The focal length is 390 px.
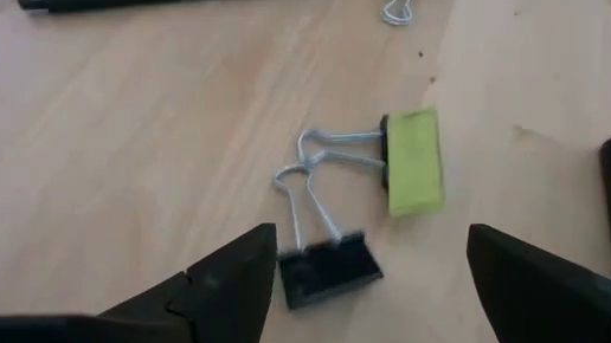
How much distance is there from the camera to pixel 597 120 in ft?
0.61

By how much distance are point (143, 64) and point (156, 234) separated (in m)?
0.08

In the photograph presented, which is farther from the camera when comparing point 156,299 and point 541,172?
point 541,172

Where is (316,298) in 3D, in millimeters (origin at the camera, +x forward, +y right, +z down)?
(124, 4, 41)

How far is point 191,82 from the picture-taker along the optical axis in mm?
170

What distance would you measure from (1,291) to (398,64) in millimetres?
179

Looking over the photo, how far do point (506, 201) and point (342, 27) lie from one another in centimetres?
11.6

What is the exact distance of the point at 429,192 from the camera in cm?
13.4

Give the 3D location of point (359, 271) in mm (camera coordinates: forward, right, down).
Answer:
(128, 18, 34)

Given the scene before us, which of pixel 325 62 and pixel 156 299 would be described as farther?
pixel 325 62

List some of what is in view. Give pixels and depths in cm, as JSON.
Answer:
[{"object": "yellow-green binder clip", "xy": [415, 160], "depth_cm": 14.2}]

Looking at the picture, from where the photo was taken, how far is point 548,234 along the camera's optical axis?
0.15m

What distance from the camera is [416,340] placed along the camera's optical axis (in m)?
0.13

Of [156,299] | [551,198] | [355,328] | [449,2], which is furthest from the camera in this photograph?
[449,2]

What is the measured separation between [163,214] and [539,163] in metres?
0.16

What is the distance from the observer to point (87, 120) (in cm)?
15.6

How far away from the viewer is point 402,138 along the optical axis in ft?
0.49

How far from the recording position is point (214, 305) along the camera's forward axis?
6.7 centimetres
